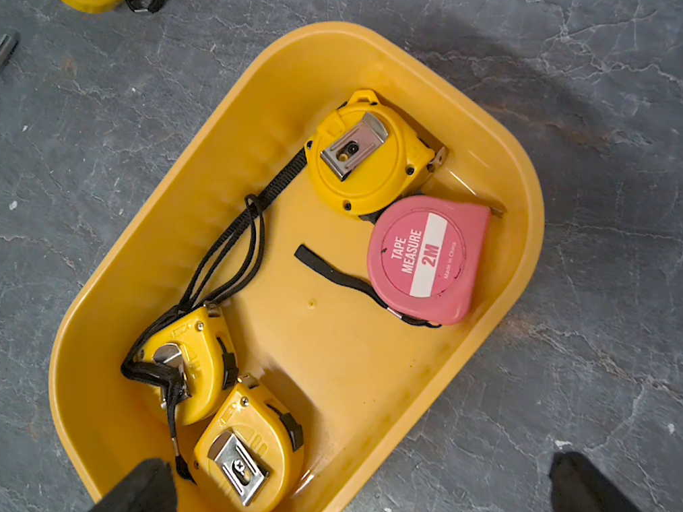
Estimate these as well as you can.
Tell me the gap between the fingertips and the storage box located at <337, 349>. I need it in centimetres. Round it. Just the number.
16
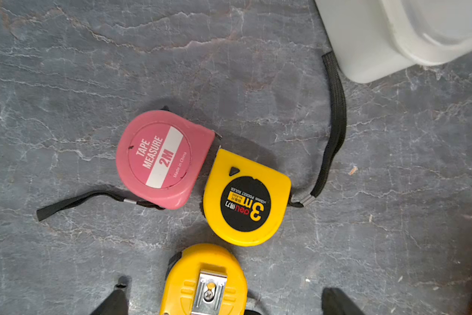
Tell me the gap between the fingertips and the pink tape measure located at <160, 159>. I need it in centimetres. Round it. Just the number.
10
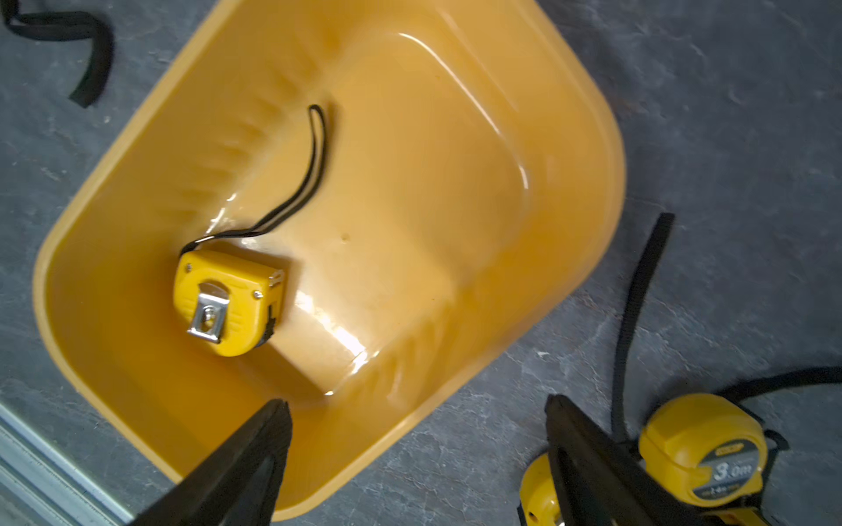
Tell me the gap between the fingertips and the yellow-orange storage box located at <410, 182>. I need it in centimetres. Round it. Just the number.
12
